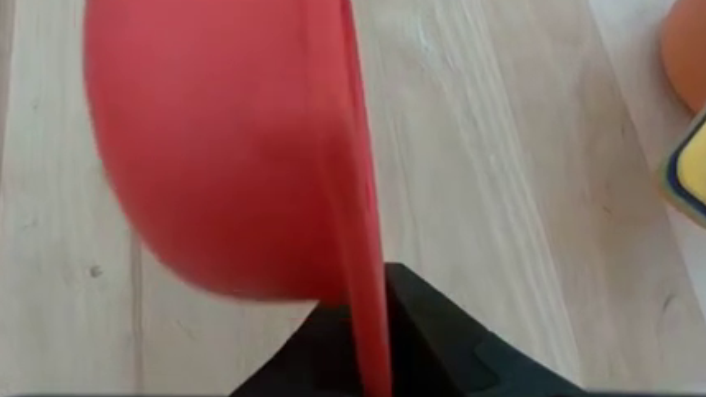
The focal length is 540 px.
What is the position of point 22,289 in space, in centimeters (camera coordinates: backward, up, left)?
(-16.0, -2.9, 10.5)

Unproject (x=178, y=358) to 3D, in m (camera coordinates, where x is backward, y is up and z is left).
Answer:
(-0.159, -0.049, 0.053)

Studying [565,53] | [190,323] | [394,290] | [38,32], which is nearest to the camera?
[394,290]

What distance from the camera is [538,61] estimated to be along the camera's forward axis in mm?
212

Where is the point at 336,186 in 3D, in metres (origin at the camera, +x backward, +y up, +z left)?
(-0.064, 0.001, 0.002)

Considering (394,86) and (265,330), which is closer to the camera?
(265,330)

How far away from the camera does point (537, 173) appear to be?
0.20m

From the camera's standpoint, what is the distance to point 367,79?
20.1 centimetres

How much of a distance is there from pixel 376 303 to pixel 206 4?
43 millimetres

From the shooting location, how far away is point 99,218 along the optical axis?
0.17 meters

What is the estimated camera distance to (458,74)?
206mm

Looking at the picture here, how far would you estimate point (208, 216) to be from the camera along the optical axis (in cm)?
6.9

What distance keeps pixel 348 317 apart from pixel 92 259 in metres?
0.12

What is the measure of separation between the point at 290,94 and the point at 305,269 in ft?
0.08

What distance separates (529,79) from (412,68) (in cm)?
4.5

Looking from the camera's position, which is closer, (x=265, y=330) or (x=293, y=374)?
(x=293, y=374)

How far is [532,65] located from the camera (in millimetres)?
211

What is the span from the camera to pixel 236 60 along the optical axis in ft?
0.20

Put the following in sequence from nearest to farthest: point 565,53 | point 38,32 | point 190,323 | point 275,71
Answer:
point 275,71
point 190,323
point 38,32
point 565,53

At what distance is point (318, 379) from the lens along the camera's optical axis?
61 millimetres

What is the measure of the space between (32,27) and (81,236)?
0.09 m

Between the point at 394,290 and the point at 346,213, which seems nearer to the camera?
the point at 346,213
